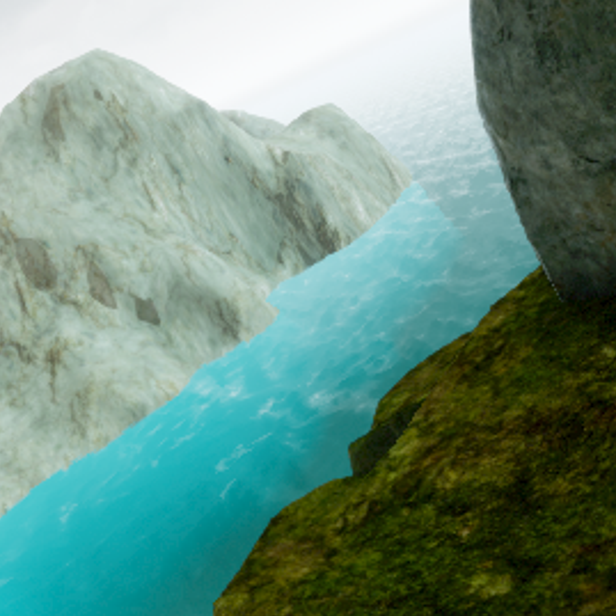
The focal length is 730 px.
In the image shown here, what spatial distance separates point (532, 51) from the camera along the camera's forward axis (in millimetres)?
5265

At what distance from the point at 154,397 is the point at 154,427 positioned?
1200 mm

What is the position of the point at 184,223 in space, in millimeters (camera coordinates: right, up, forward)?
(-5918, 3833, 33837)

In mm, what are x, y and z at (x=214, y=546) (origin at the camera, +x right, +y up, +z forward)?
(-3338, -8286, 24580)

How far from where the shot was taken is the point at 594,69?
4911 millimetres

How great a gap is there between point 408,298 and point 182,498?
17.9m

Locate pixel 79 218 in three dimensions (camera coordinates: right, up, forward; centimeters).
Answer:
(-1012, 384, 3117)

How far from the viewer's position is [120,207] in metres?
32.4

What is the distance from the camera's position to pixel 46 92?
34208 millimetres

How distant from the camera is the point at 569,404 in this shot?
16.6ft

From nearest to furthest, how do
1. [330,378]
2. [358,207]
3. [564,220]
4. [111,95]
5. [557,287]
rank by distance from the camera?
1. [564,220]
2. [557,287]
3. [330,378]
4. [111,95]
5. [358,207]

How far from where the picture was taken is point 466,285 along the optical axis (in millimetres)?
41919

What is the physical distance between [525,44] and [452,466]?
287 centimetres

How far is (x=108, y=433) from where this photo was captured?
25379 millimetres

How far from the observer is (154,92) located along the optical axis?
118 ft

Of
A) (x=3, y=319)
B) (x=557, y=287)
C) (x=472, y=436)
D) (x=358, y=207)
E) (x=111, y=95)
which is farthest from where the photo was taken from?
(x=358, y=207)

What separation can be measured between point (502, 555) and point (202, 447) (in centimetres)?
2288

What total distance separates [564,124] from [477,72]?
0.86 m

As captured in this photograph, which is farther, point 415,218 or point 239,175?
point 415,218

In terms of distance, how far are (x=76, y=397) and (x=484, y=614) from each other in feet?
80.1

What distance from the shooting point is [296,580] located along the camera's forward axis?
501 centimetres

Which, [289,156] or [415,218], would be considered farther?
[415,218]
